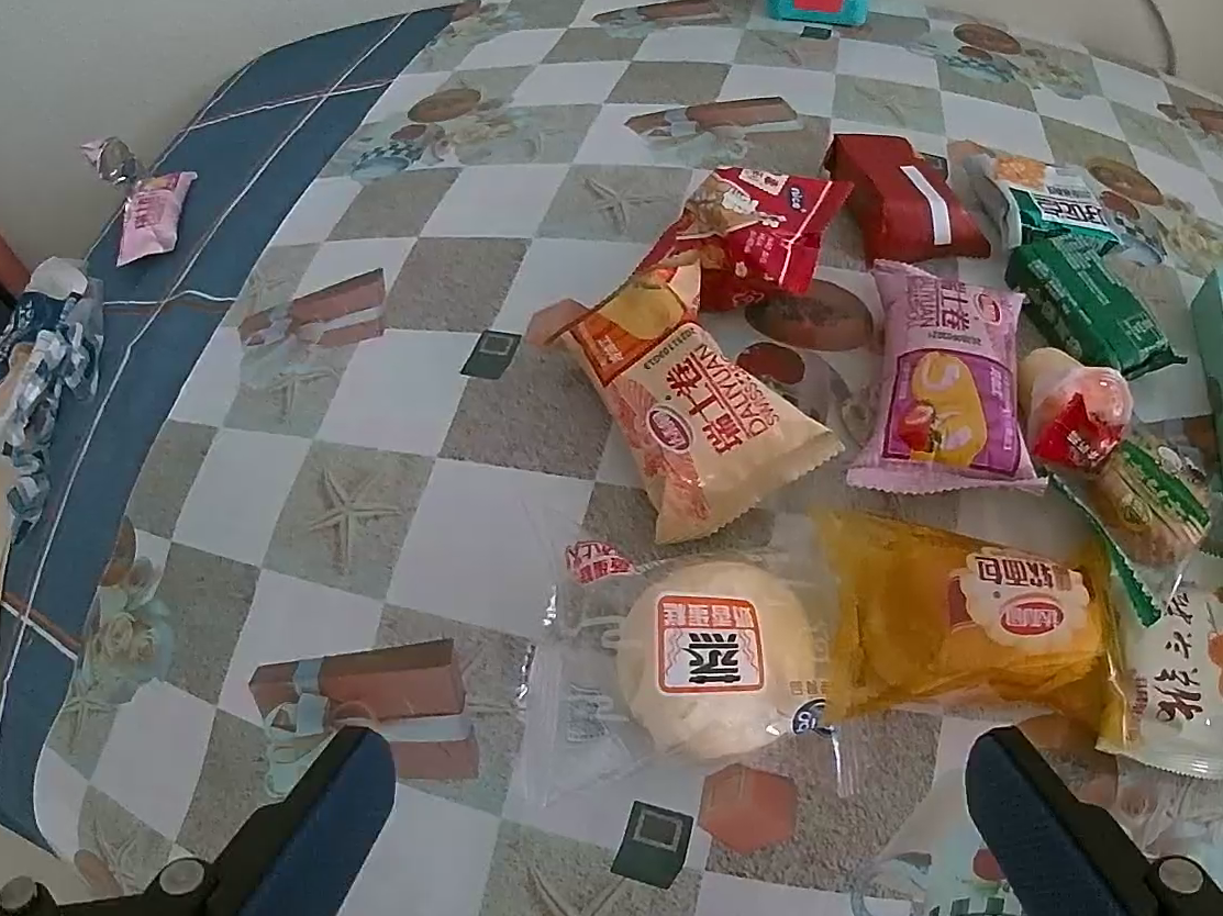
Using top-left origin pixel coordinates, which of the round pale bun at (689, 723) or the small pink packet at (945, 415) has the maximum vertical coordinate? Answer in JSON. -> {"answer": "the round pale bun"}
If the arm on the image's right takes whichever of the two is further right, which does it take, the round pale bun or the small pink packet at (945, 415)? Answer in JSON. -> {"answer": "the small pink packet"}
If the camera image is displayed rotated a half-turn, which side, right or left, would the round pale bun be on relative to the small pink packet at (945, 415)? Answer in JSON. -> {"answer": "right"}
